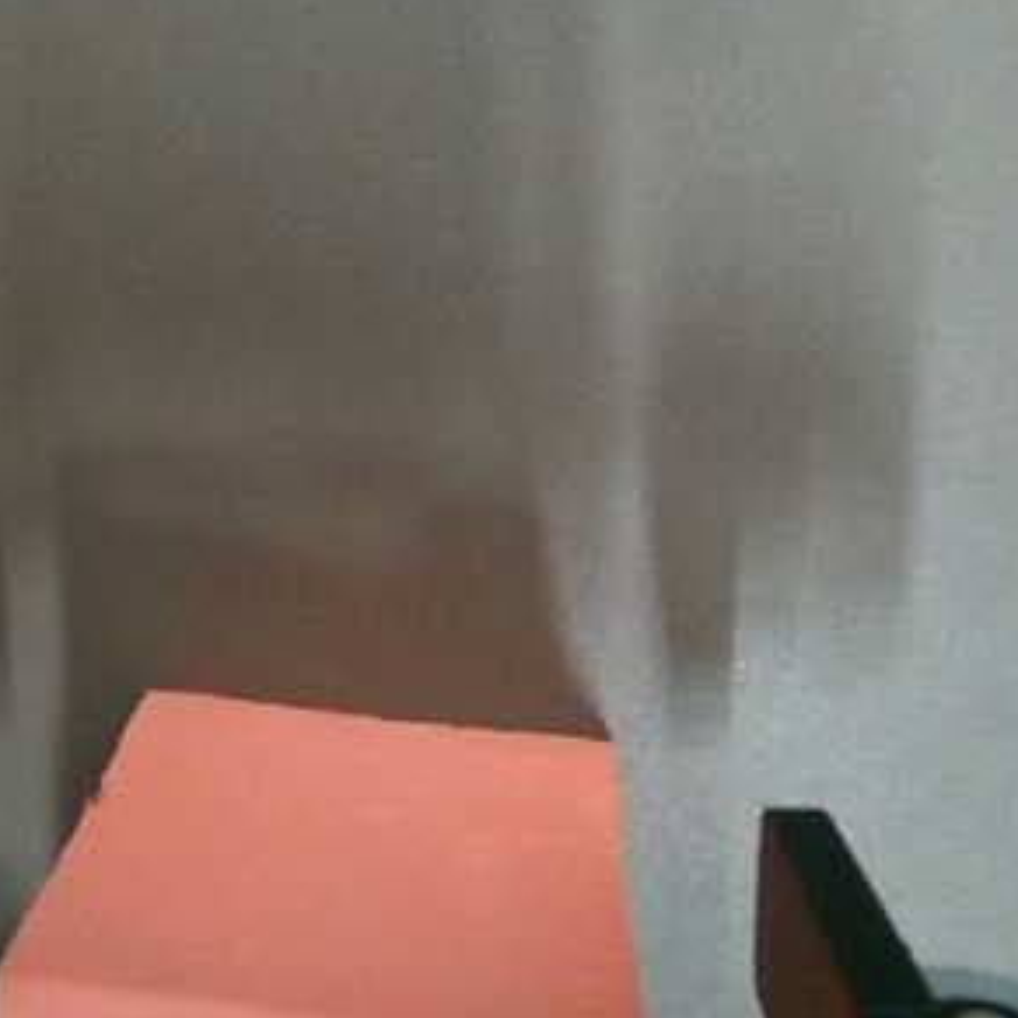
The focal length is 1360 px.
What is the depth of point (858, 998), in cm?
11.5
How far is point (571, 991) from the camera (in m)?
0.122
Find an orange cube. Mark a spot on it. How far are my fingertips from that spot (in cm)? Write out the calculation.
Where the fingertips would meet: at (363, 877), depth ≈ 16.4 cm
Orange cube: at (334, 946), depth ≈ 12.5 cm
Forward = object depth - fingertip depth = 12.5 - 16.4 = -3.9 cm
Right of the fingertips ≈ 0.0 cm
Down from the fingertips ≈ -0.8 cm
Distance = √(forward² + right² + down²) = √((-3.9)² + 0.0² + (-0.8)²) = 4.0 cm
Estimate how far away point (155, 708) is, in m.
0.171
